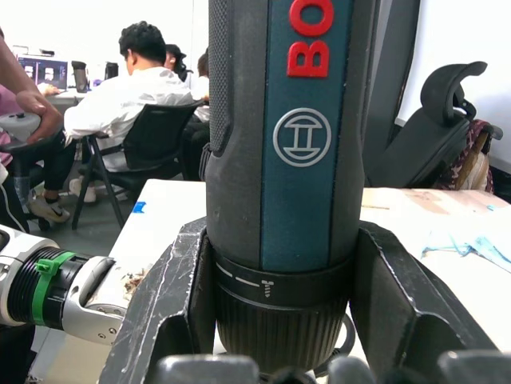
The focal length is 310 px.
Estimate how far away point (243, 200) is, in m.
0.065
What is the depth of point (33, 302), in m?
0.226
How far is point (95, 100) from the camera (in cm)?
132.7
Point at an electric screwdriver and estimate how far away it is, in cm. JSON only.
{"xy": [284, 172], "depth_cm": 6.3}
